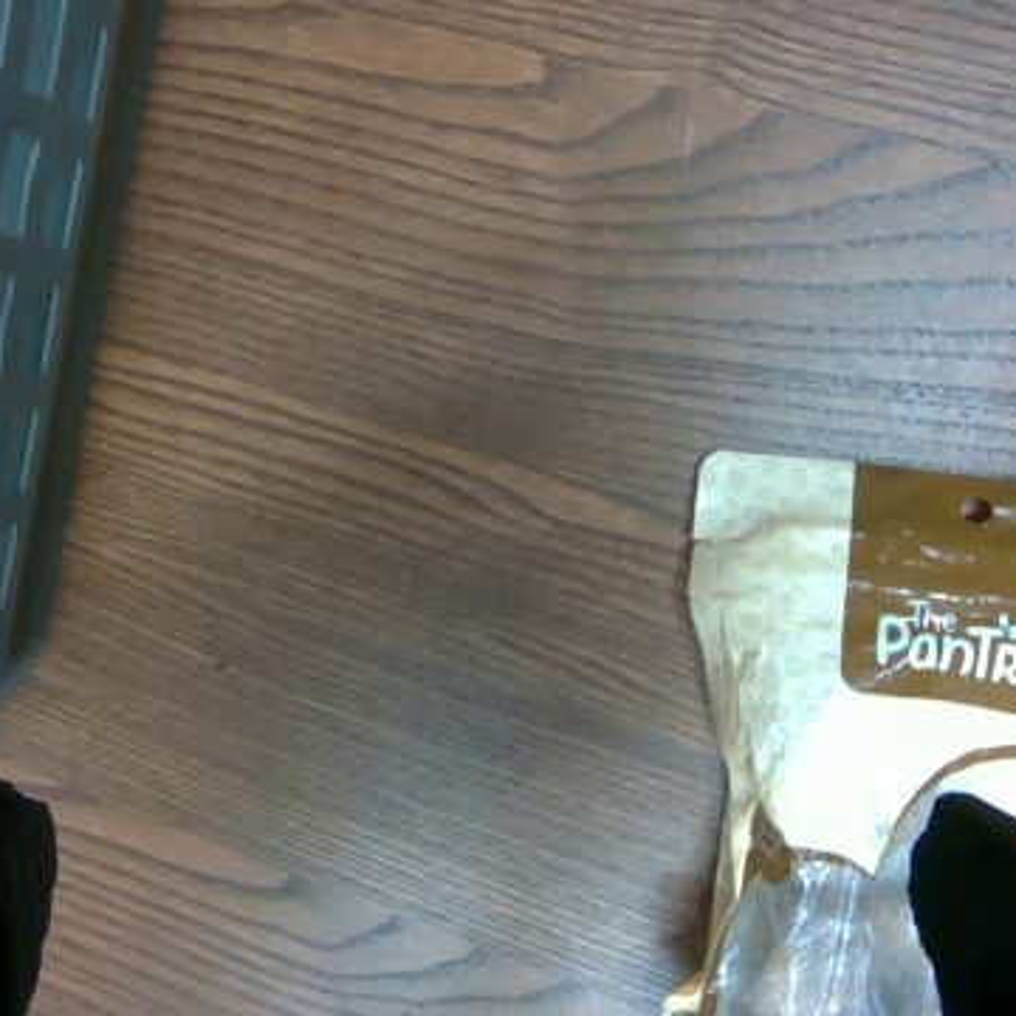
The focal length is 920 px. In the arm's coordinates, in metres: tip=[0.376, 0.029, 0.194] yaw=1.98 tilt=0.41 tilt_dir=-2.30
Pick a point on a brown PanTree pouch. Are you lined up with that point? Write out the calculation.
Brown PanTree pouch: pixel (986, 636)
Where the gripper would land: (583, 566)
Offset right in the picture ≈ 0.111 m
Offset up in the picture ≈ -0.011 m
Picture right, in the arm's axes = (cos(yaw), sin(yaw)) = (cos(1.98), sin(1.98)) = (-0.398, 0.917)
Picture up, in the arm's axes = (-sin(yaw), cos(yaw)) = (-0.917, -0.398)
Move = offset right × picture right + offset up × picture up = 0.111 × (-0.398, 0.917) + (-0.011) × (-0.917, -0.398) = (-0.034, 0.106) m
Target = tip + move = (0.376, 0.029) + (-0.034, 0.106) = (0.342, 0.135) m
Distance to move = √((-0.034)² + 0.106²) = 0.111 m
Lined up (within 0.02 m)? 0.111 ≥ 0.02, so no
